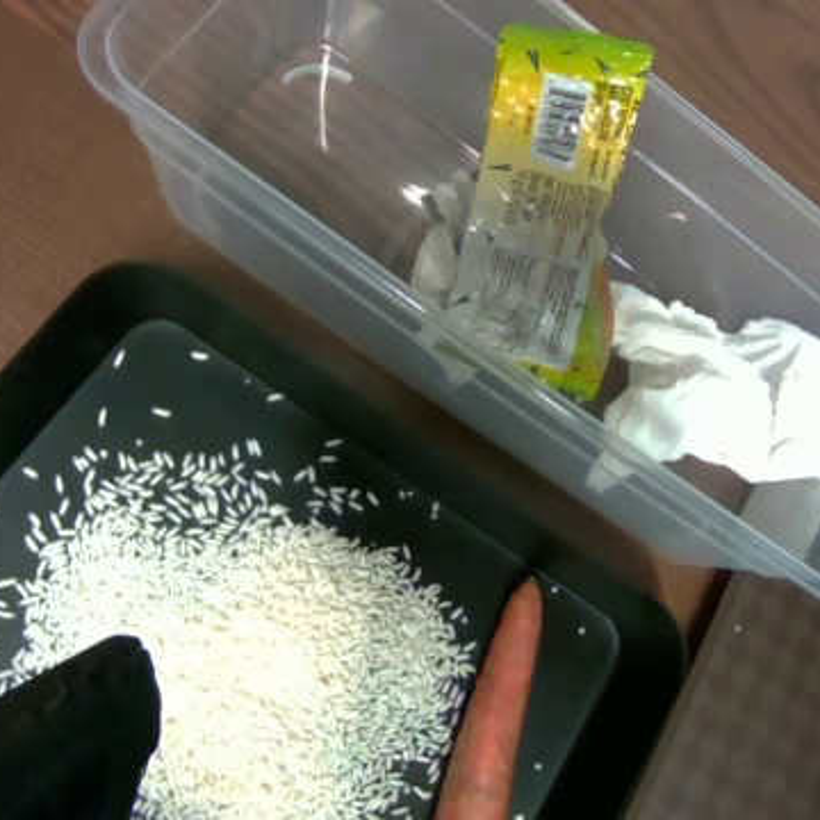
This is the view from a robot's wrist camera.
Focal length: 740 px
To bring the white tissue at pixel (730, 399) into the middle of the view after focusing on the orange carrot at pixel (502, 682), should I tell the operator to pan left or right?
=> Right
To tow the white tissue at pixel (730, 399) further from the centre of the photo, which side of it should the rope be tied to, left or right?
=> Right
